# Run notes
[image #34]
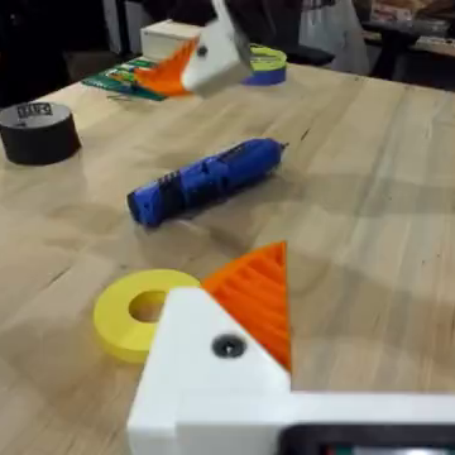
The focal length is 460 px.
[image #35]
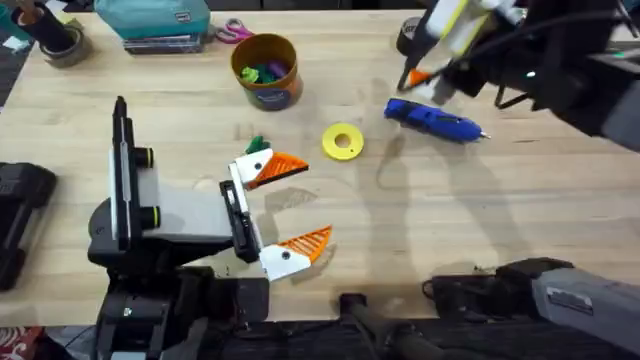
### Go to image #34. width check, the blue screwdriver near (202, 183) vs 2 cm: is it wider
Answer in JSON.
{"estimate": true}

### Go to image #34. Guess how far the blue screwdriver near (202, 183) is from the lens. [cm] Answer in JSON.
{"estimate_cm": 49.7}

